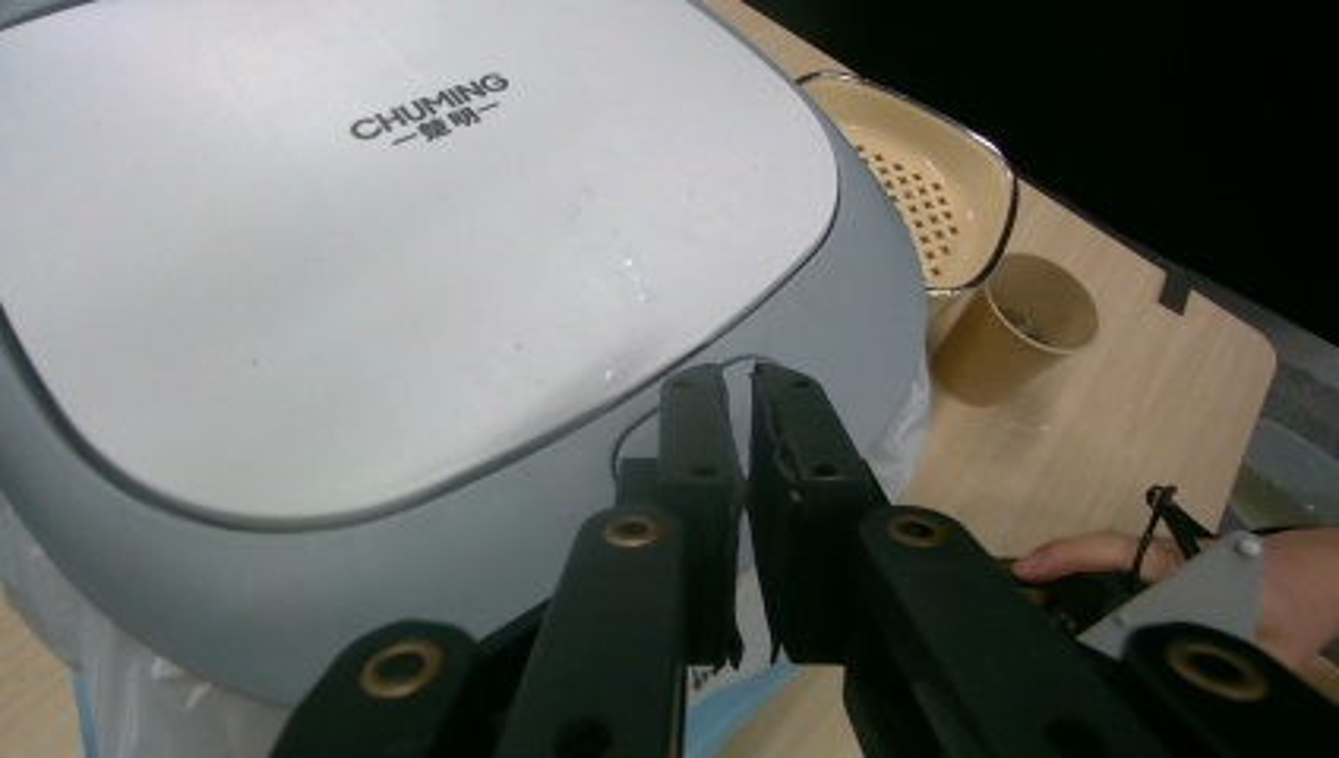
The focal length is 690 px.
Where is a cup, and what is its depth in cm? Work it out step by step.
Pixel: (1002, 339)
Edges: (963, 400), (1070, 271)
Size in the image = √((1070 − 963)² + (400 − 271)²) = 168 px
Physical size ≈ 9.9 cm
Distance from the camera = focal length × physical size ÷ size in the image = 690 × 9.9 ÷ 168 = 40.7 cm
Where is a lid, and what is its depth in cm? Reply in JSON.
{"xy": [386, 219], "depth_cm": 13.7}
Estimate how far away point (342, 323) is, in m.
0.124
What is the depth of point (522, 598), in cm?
10.6
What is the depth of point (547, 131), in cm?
15.6
